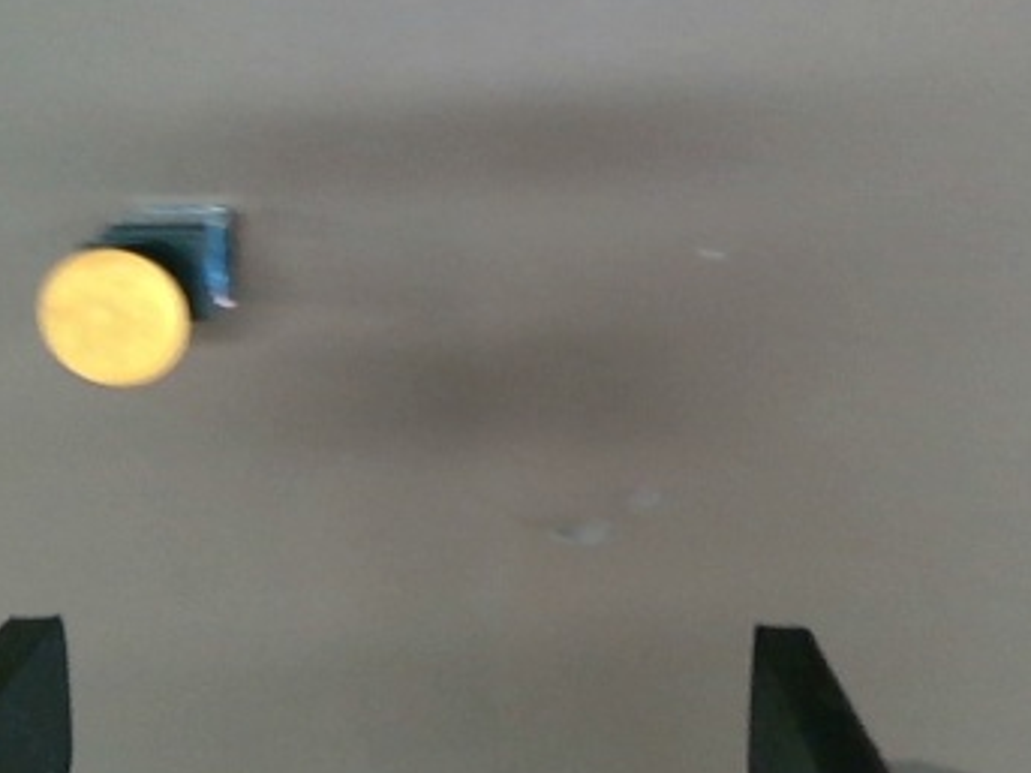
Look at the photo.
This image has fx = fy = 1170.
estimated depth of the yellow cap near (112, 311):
31.5cm
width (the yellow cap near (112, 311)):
4.1cm
